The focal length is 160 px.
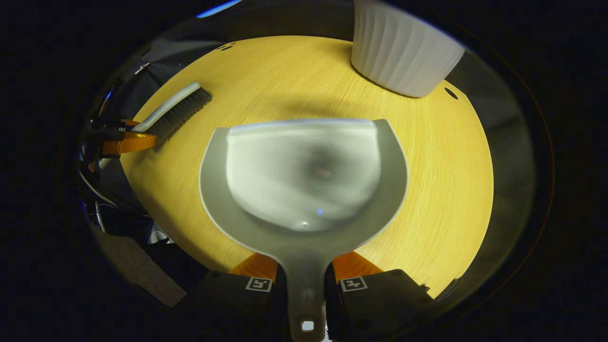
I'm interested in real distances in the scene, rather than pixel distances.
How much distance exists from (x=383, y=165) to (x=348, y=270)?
4.77 inches

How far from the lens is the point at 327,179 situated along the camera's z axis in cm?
15.5

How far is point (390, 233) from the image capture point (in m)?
0.144

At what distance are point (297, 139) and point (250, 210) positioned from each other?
0.333 ft

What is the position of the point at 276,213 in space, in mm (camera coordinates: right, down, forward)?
(-29, 44, 148)

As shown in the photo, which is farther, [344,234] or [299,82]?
[299,82]

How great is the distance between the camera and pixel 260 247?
0.341 feet

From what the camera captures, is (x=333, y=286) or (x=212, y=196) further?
(x=212, y=196)

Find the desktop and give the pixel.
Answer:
(441, 180)

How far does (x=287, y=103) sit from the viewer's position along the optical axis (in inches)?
7.79

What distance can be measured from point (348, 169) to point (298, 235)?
0.091 m

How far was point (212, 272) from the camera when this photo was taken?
0.061 metres

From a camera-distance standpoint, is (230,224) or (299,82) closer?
(230,224)

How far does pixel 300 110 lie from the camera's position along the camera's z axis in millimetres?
193

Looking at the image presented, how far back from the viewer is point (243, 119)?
0.194m

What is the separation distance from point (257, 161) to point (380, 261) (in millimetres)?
196

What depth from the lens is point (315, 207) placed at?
148mm

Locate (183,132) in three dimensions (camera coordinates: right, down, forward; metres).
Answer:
(-0.216, -0.085, 0.196)
